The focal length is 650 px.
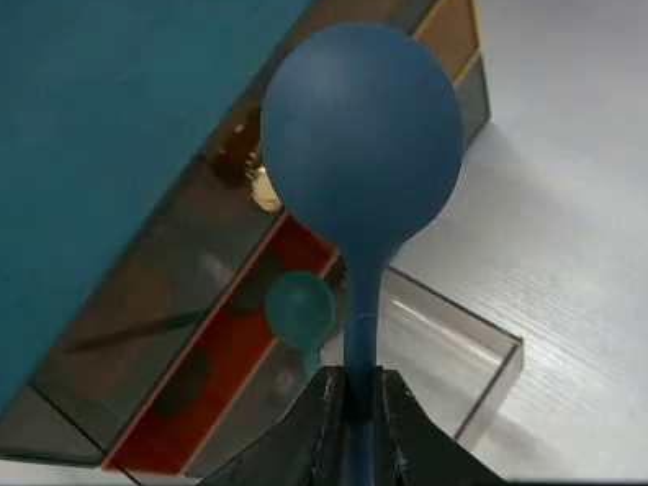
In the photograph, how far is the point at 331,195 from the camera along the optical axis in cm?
12.5

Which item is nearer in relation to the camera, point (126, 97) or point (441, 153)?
point (441, 153)

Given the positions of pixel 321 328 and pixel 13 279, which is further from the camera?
pixel 321 328

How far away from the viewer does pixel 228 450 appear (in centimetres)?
40.2

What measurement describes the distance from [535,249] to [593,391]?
10.4 cm

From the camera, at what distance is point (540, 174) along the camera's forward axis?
0.459 metres

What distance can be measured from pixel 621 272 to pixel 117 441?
1.059 feet

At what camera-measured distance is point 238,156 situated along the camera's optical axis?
0.284 meters

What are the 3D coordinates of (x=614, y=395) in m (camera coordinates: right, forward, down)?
(0.181, 0.386, 0.095)

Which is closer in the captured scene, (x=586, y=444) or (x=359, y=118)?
(x=359, y=118)

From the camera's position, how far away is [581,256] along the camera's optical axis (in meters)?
0.426

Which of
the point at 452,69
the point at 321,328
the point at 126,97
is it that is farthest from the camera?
the point at 452,69

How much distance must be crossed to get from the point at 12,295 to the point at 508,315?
29.9 centimetres

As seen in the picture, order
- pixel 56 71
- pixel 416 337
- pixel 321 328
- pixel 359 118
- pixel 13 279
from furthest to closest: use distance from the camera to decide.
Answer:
1. pixel 416 337
2. pixel 321 328
3. pixel 56 71
4. pixel 13 279
5. pixel 359 118

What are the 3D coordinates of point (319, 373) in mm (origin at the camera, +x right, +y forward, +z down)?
(-1, 135, 28)

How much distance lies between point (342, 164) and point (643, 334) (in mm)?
345

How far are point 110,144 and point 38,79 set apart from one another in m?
0.063

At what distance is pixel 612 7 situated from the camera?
0.496 meters

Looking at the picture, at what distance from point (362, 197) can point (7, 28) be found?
0.283 meters

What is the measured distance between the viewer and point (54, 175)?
285 mm

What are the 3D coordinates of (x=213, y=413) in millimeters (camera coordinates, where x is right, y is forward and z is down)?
(-64, 375, 100)

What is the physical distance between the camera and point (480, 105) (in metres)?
0.466

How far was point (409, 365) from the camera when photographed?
1.424ft
